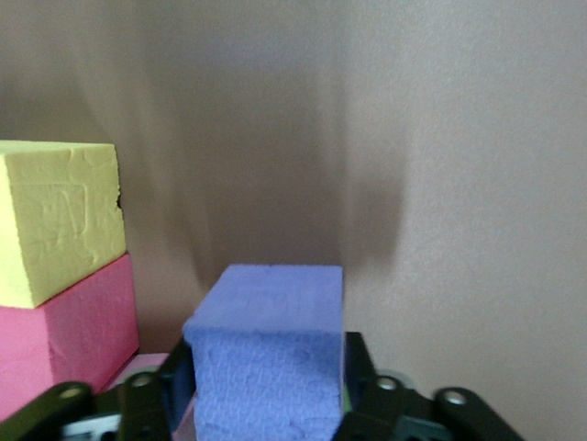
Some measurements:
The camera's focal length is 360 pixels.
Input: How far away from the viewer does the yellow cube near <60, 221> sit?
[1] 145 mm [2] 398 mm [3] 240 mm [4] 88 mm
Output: 1
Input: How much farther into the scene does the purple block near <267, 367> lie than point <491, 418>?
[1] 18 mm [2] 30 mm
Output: 2
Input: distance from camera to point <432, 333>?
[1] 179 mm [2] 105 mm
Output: 1
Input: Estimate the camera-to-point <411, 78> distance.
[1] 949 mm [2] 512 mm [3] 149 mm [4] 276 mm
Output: 3
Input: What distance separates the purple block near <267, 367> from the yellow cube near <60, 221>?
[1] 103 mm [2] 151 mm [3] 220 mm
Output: 1
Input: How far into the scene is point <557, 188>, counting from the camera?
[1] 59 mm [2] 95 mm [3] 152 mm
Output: 3
